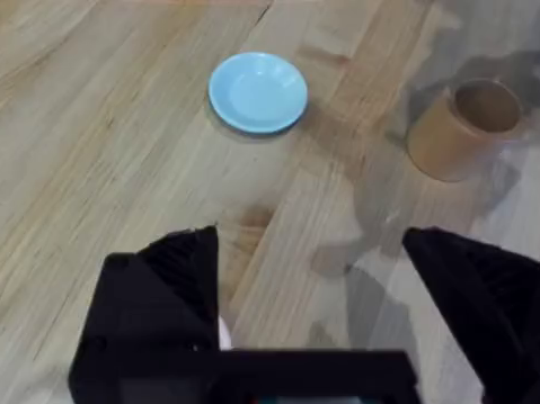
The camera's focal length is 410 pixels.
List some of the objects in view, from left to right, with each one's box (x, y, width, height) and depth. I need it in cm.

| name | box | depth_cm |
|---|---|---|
| light blue plate | [209, 53, 99, 81] | 33.7 |
| brown cup | [407, 79, 116, 102] | 26.8 |

